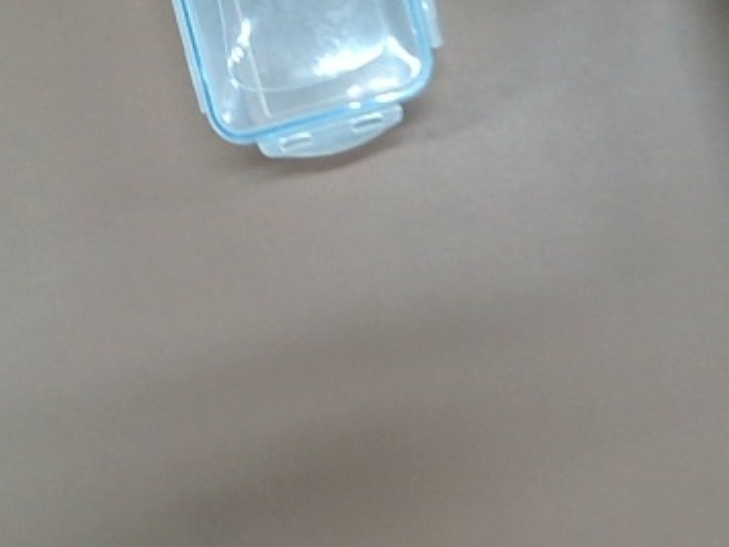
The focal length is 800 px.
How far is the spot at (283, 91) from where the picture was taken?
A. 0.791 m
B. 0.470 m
B
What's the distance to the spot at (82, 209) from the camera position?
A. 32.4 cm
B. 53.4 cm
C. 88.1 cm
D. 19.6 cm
B
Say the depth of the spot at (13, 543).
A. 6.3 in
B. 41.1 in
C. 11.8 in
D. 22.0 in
D
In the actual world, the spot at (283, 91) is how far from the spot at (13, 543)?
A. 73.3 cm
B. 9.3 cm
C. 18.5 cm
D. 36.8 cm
D
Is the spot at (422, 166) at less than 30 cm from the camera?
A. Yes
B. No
B
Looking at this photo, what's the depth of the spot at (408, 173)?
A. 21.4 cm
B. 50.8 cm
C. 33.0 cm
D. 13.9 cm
B
